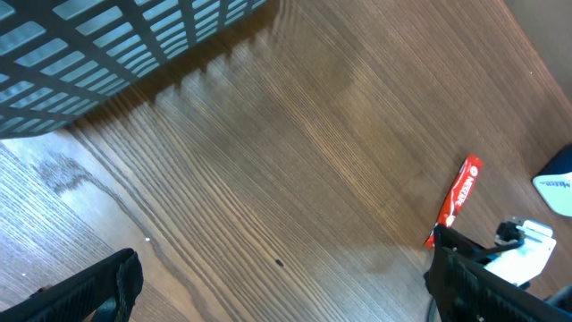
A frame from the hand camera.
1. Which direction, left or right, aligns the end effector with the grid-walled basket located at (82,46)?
Left
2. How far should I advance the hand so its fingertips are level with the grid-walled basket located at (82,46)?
About 4.8 inches
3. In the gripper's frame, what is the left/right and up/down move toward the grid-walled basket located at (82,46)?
Left by 5.0 inches and up by 2.3 inches
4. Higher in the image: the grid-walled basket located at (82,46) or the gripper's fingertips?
The grid-walled basket located at (82,46)
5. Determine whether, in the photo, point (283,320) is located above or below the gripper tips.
Below
